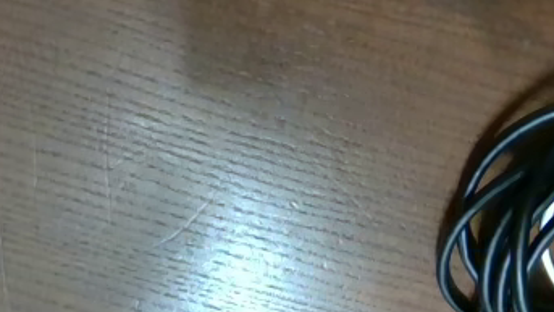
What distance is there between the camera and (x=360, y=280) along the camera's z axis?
188 mm

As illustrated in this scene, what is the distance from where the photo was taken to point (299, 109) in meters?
0.166

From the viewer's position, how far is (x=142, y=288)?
18.9 centimetres

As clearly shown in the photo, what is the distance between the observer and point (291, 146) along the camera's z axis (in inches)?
6.69

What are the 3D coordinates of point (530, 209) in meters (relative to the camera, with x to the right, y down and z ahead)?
(0.077, 0.016, 0.161)

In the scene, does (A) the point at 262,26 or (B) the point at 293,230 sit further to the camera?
(B) the point at 293,230

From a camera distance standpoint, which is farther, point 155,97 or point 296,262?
point 296,262

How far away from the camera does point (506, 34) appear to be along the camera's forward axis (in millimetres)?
158

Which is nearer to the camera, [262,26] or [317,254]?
[262,26]

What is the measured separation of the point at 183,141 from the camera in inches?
6.69

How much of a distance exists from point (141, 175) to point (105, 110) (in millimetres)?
24

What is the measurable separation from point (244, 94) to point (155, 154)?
0.117 feet

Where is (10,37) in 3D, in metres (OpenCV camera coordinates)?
(-0.081, -0.036, 0.158)

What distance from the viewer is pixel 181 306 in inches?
7.56

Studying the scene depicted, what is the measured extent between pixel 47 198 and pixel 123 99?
4.6 centimetres

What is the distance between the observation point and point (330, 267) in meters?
0.186

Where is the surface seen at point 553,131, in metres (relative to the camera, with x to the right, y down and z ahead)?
(0.087, -0.008, 0.167)

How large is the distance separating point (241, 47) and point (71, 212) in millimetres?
82

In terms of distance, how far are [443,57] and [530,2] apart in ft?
0.093

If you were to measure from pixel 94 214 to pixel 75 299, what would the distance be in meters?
0.038

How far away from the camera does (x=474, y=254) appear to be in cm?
17.8
